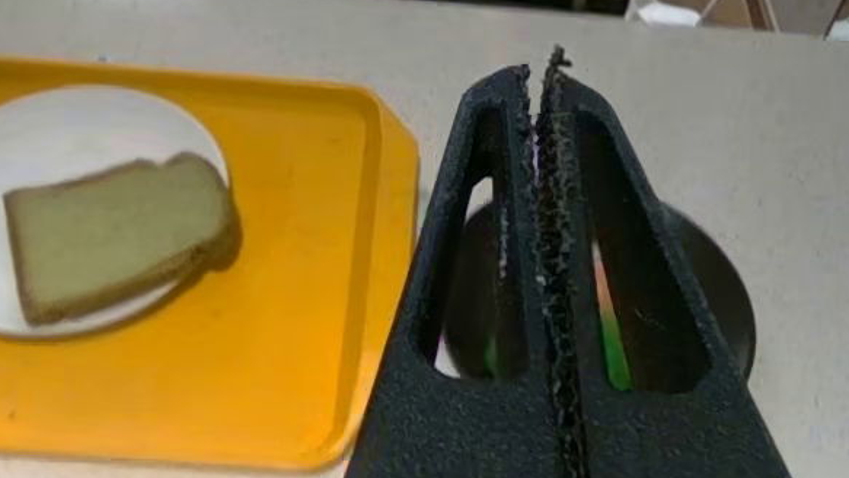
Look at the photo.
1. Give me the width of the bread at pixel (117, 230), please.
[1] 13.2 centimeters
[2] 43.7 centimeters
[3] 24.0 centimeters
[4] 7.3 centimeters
[1] 13.2 centimeters
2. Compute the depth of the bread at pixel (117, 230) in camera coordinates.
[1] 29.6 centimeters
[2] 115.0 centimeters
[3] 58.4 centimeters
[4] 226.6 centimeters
[3] 58.4 centimeters
